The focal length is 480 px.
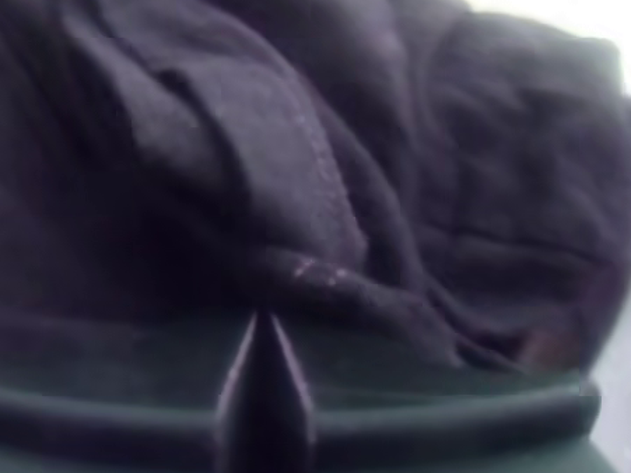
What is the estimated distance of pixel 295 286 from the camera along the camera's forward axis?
0.297ft

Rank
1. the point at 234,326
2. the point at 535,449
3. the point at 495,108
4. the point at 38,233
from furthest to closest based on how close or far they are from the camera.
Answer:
the point at 495,108, the point at 38,233, the point at 234,326, the point at 535,449

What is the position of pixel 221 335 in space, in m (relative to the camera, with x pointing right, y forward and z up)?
(-0.014, 0.073, -0.016)

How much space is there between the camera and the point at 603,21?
7.58 inches

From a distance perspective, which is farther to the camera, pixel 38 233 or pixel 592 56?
pixel 592 56

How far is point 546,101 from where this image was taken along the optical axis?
12.4cm

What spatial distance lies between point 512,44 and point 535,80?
0.015 m

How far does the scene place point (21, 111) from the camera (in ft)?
0.361

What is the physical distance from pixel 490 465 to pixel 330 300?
5.3 centimetres

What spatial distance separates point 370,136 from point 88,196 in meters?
0.072

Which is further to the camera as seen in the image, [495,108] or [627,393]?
[495,108]

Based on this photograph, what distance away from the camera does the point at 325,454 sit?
0.039m

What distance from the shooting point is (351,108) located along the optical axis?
0.120 metres

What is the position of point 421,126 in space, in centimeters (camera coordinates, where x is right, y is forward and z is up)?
(2.9, 12.5, 2.9)

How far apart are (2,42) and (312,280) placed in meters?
0.115

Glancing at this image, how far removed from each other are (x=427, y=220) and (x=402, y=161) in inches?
0.64

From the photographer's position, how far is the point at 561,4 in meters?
0.188

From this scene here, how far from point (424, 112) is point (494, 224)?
0.118ft

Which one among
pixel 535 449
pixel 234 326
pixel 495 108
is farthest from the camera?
pixel 495 108

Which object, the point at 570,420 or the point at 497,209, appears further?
the point at 497,209

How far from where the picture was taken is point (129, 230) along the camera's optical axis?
0.355 feet

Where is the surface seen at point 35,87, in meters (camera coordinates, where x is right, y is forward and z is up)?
(-0.076, 0.111, 0.039)

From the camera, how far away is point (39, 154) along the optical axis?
10.9 cm
